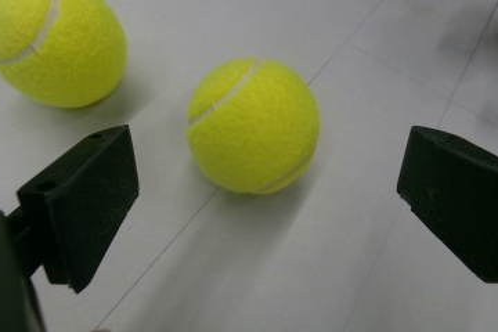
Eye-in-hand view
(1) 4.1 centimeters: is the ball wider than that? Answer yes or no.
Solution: Yes
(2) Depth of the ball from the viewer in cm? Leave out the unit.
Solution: 12.0
